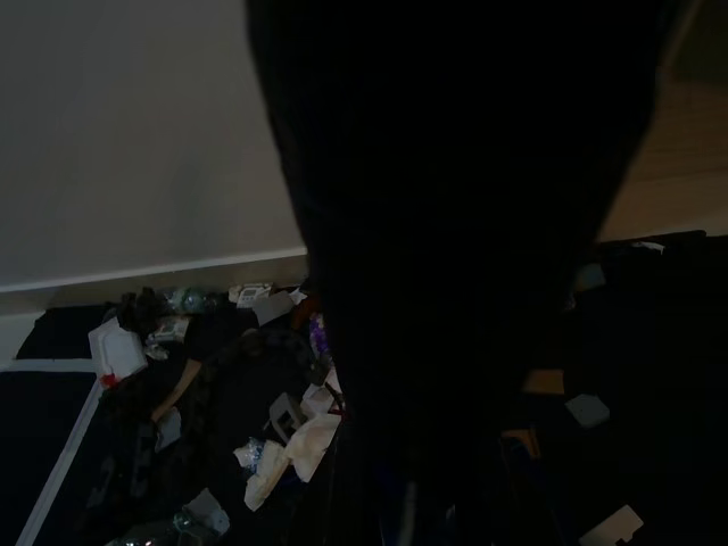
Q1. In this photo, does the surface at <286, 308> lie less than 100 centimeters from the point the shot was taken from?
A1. Yes

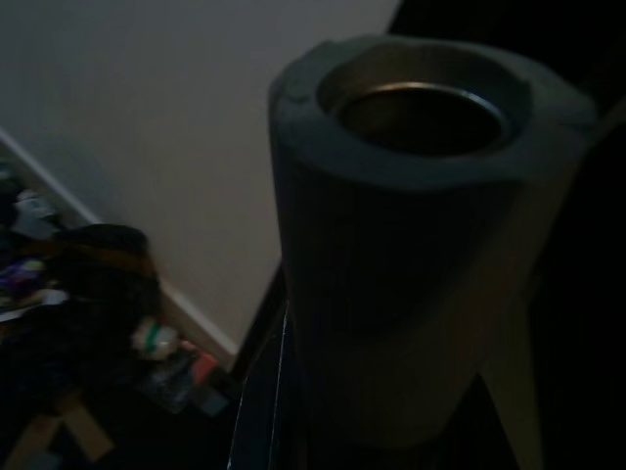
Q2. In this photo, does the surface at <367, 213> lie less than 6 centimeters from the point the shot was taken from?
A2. Yes

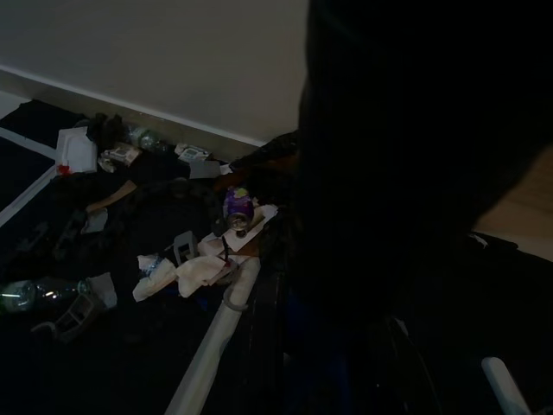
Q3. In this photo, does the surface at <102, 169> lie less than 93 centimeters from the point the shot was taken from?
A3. Yes

